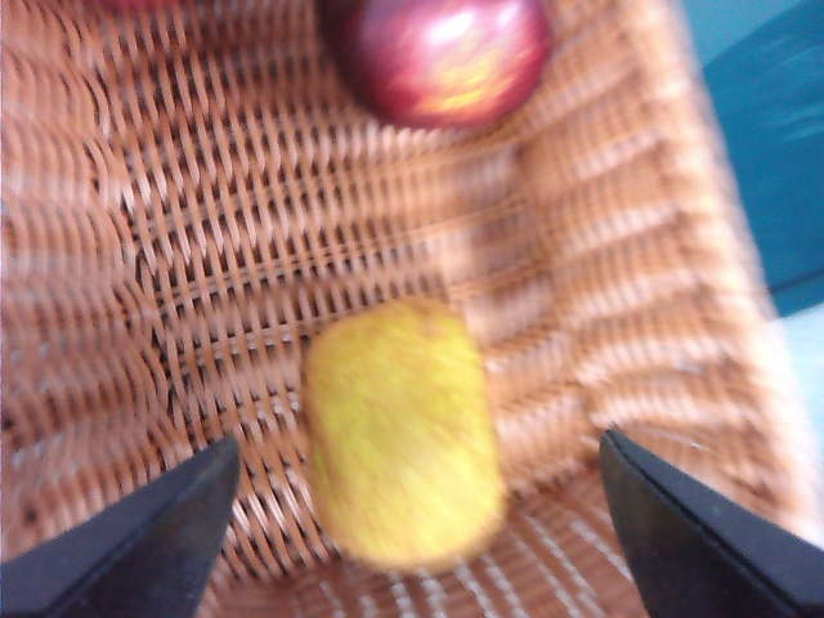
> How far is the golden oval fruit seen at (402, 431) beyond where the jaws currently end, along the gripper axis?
~0.017 m
